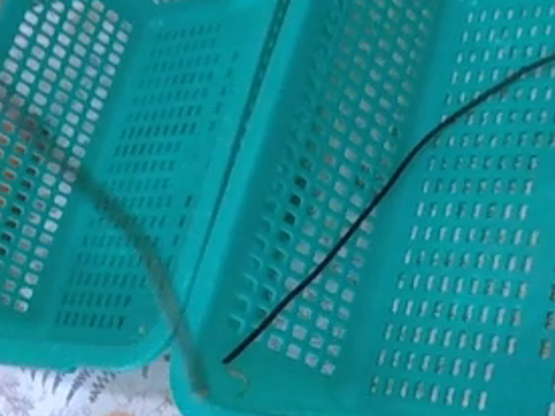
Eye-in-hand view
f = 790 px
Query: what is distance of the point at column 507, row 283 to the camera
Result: 406 mm.
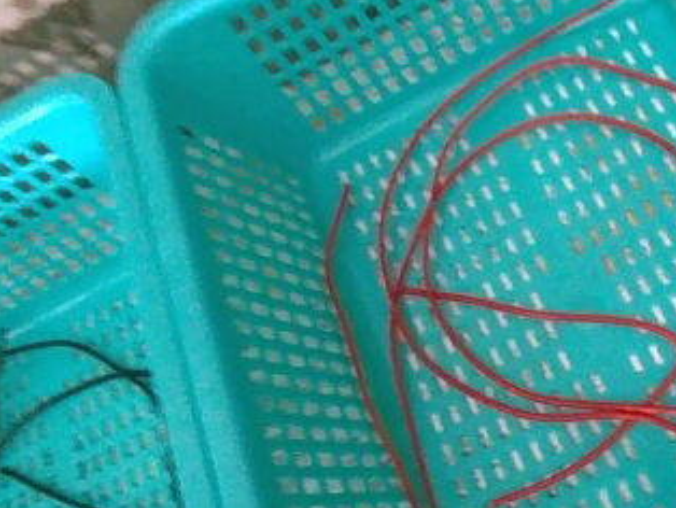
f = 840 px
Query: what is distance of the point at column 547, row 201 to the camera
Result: 380 mm.
